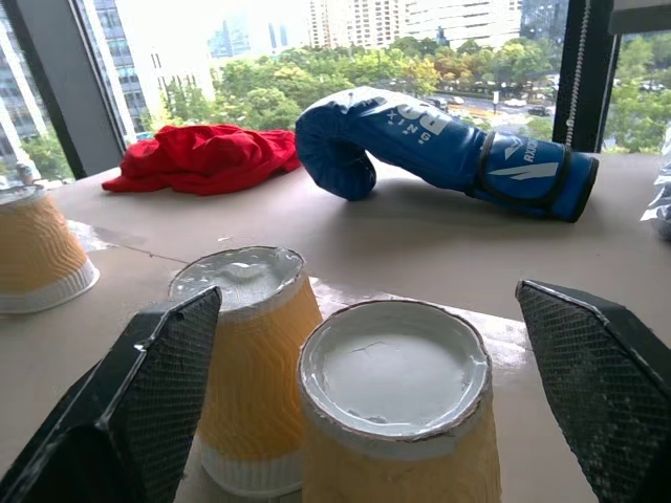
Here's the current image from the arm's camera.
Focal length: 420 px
**Give the pixel coordinates of any paper cups.**
(x=393, y=418)

